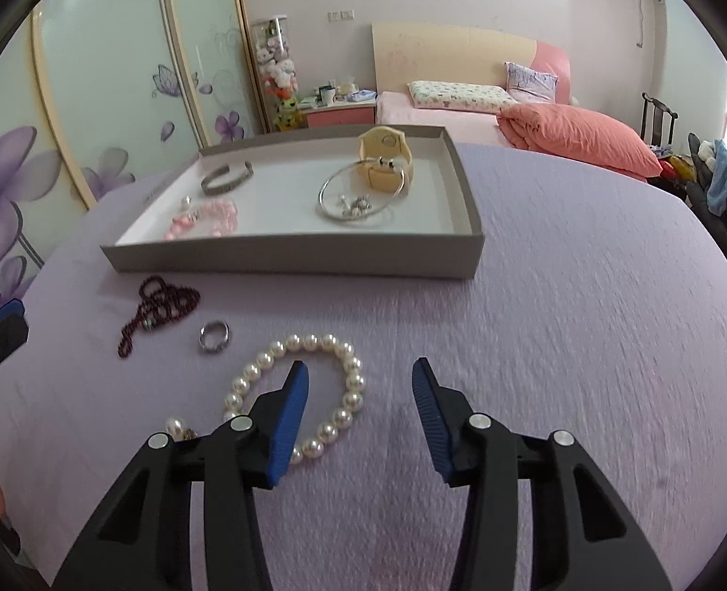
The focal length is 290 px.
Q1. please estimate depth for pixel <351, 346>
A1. Pixel <351, 346> has a depth from the camera of 14.6 centimetres.

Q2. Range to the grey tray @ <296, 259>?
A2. In camera coordinates, the grey tray @ <296, 259> has a depth of 17.3 centimetres.

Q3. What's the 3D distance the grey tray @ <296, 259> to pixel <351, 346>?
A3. The grey tray @ <296, 259> and pixel <351, 346> are 6.5 centimetres apart.

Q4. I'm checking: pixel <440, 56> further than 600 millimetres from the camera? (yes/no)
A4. yes

